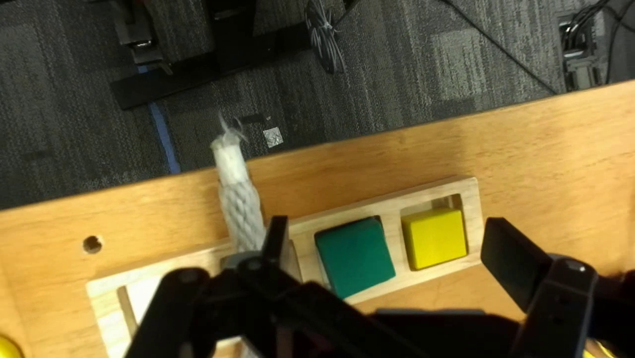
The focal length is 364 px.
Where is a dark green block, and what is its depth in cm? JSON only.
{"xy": [355, 255], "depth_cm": 19.4}
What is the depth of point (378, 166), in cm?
20.9
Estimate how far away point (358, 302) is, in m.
0.213
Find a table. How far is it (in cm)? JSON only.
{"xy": [555, 149], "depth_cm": 23.5}
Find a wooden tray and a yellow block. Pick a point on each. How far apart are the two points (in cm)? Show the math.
Wooden tray: at (471, 219), depth ≈ 21.4 cm
Yellow block: at (436, 238), depth ≈ 20.7 cm
Difference across the image ≈ 2.5 cm
Depth difference = 21.4 − 20.7 = 0.7 cm
Straight-line distance = √(difference across the image² + depth difference²) = √(2.5² + 0.7²) = 2.6 cm
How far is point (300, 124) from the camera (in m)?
1.100
